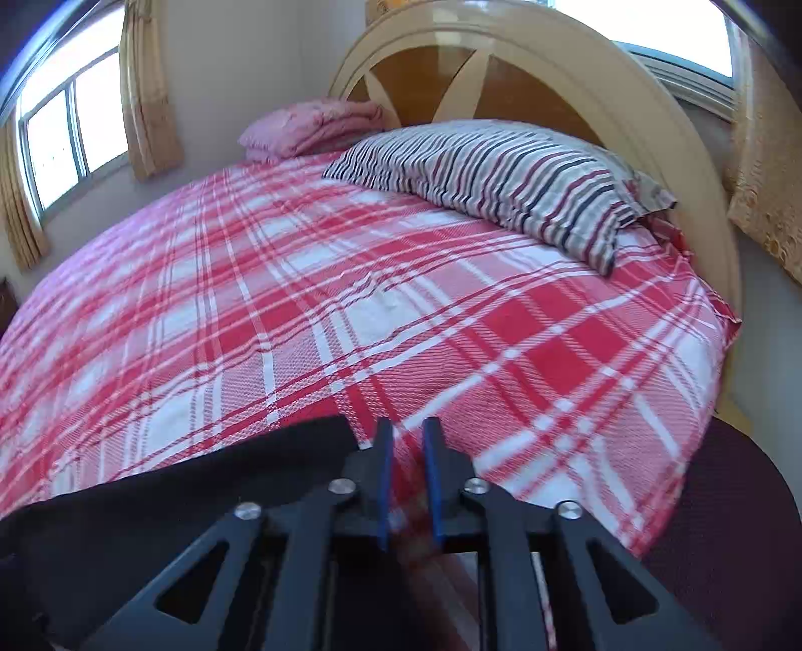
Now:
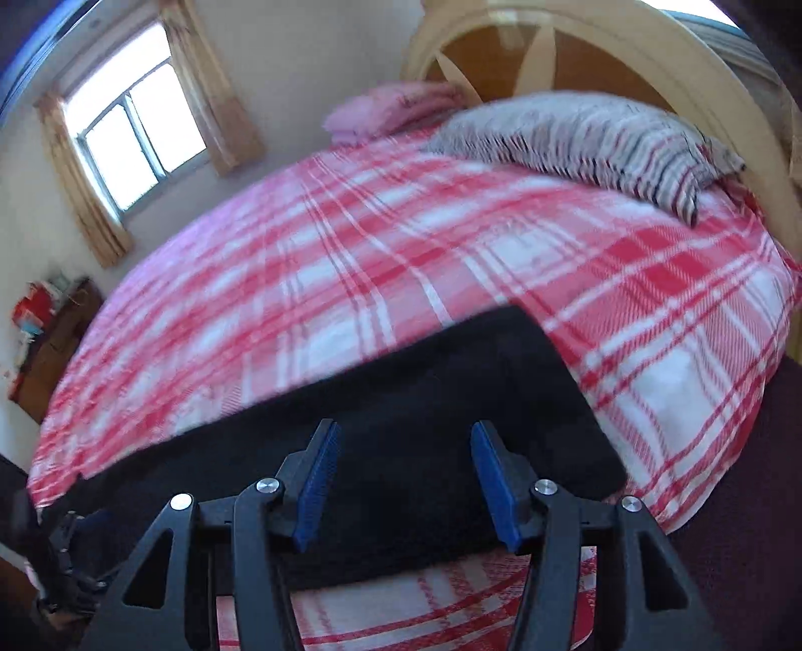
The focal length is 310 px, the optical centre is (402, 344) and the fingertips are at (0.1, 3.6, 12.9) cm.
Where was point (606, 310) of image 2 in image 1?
[467, 419]
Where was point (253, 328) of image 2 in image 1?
[117, 382]
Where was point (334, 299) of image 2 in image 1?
[183, 359]
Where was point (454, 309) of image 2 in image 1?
[284, 396]
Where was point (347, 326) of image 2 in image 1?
[185, 400]
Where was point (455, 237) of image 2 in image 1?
[316, 290]
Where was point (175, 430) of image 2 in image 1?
[52, 489]
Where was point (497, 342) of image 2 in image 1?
[306, 469]
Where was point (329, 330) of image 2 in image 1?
[169, 403]
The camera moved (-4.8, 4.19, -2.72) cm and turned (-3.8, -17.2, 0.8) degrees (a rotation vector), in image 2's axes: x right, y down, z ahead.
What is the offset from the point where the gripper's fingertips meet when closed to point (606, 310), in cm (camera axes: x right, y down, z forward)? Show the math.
Same point in image 1: (467, 419)
Lens distortion: too large to triangulate
Depth ≈ 14.4 cm
Right of the camera ≈ 11.3 cm
Down from the camera ≈ -1.9 cm
From the fingertips = (right, down, depth) - fingertips = (11.3, -1.9, 14.4) - (0.1, 3.6, 12.9) = (11.2, -5.5, 1.5) cm
Would the fingertips close on that exact spot? no
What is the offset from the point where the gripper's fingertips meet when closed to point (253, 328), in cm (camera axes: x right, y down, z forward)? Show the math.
Same point in image 1: (117, 382)
Lens distortion: too large to triangulate
Depth ≈ 31.2 cm
Right of the camera ≈ -16.4 cm
Down from the camera ≈ -1.7 cm
From the fingertips = (right, down, depth) - fingertips = (-16.4, -1.7, 31.2) - (0.1, 3.6, 12.9) = (-16.5, -5.3, 18.3) cm
Would the fingertips close on that exact spot? no
